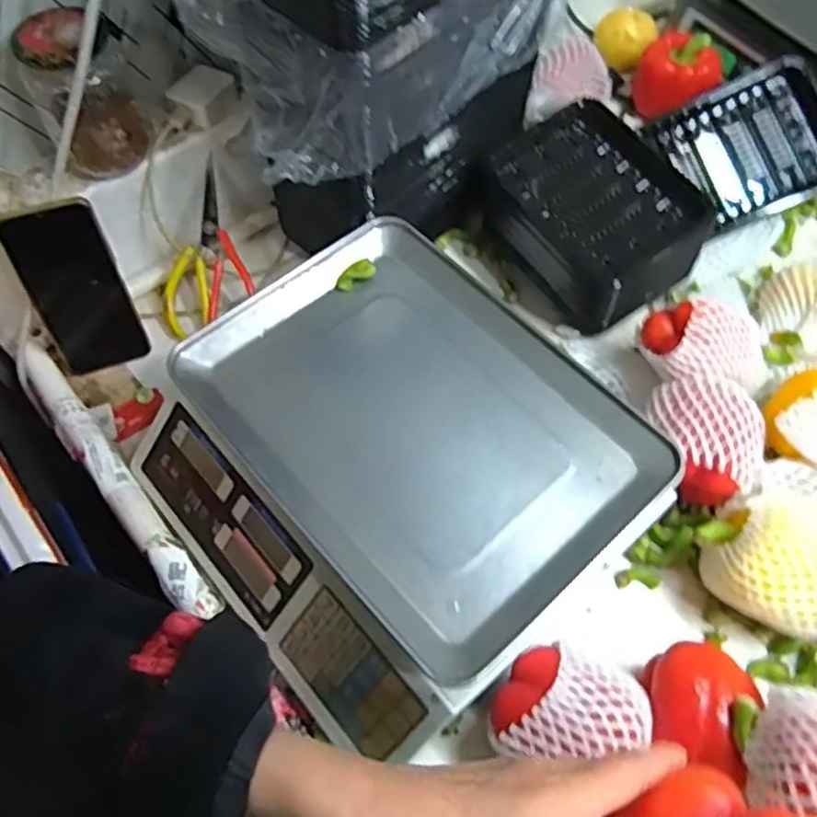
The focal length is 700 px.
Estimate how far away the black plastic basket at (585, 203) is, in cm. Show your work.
Edges: (521, 133), (663, 295)
True span ≈ 21.4 cm
Span in the image = √((663 − 521)² + (295 − 133)²) = 215 px
Depth = focal length × true span ÷ span in the image = 700 × 21.4 ÷ 215 = 69.7 cm
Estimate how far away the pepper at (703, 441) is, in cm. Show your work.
Edges: (703, 376), (703, 507)
True span ≈ 10.8 cm
Span in the image = 507 − 376 = 131 px
Depth = focal length × true span ÷ span in the image = 700 × 10.8 ÷ 131 = 57.7 cm
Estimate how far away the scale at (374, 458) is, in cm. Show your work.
Edges: (240, 304), (549, 637)
True span ≈ 36.0 cm
Span in the image = √((549 − 240)² + (637 − 304)²) = 454 px
Depth = focal length × true span ÷ span in the image = 700 × 36.0 ÷ 454 = 55.5 cm
